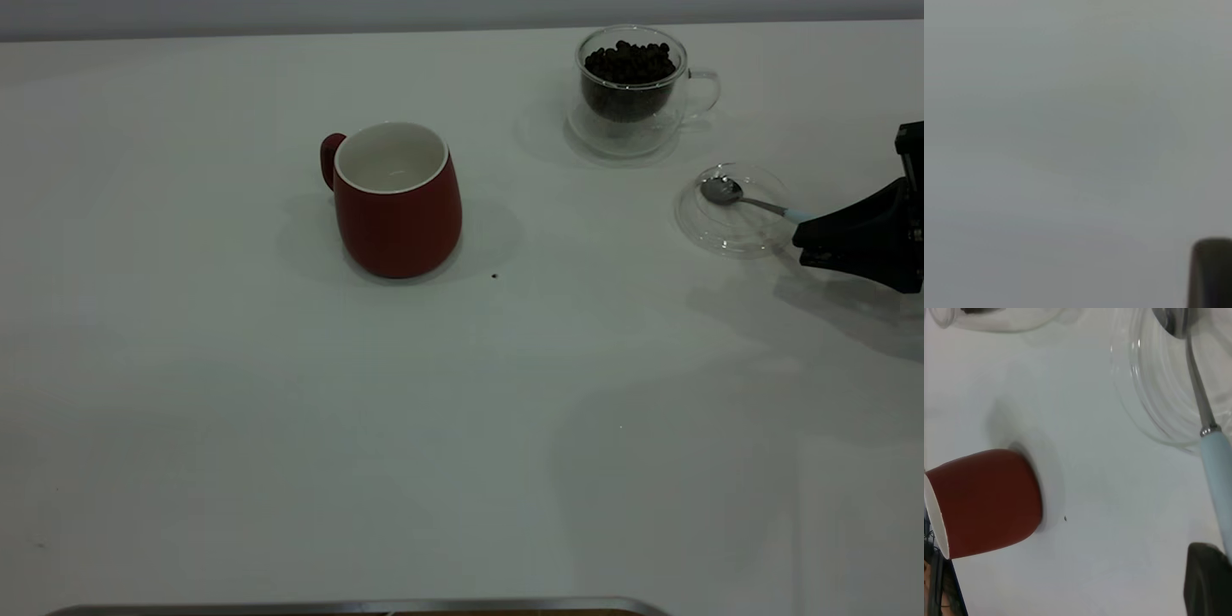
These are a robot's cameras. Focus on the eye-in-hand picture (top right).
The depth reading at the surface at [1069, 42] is 52 cm.
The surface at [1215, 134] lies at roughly 50 cm from the camera.
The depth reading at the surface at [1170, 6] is 53 cm.
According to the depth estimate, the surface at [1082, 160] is 49 cm from the camera.
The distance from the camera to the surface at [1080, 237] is 48 cm.
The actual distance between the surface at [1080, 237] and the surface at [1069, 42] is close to 11 cm.
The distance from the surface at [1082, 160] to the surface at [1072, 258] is 5 cm.
